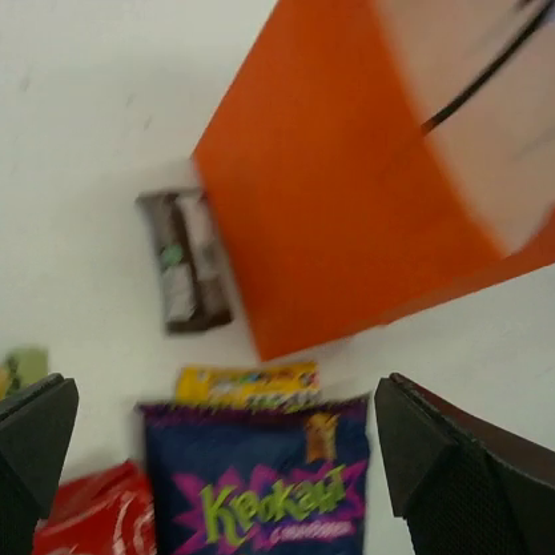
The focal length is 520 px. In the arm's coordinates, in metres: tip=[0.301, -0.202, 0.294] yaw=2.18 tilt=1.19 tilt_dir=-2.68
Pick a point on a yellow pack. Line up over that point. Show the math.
Yellow pack: at (288, 386)
Spot straight below the gripper: (103, 463)
Offset right in the picture ≈ 0.146 m
Offset up in the picture ≈ 0.066 m
Picture right, in the arm's axes = (cos(yaw), sin(yaw)) = (cos(2.18), sin(2.18)) = (-0.572, 0.820)
Picture up, in the arm's axes = (-sin(yaw), cos(yaw)) = (-0.820, -0.572)
Move = offset right × picture right + offset up × picture up = 0.146 × (-0.572, 0.820) + 0.066 × (-0.820, -0.572) = (-0.138, 0.082) m
New position = tip + move = (0.301, -0.202) + (-0.138, 0.082) = (0.163, -0.120) m
Distance to move = √((-0.138)² + 0.082²) = 0.161 m
Lined up before the move (within 0.02 m)? 0.161 ≥ 0.02, so no
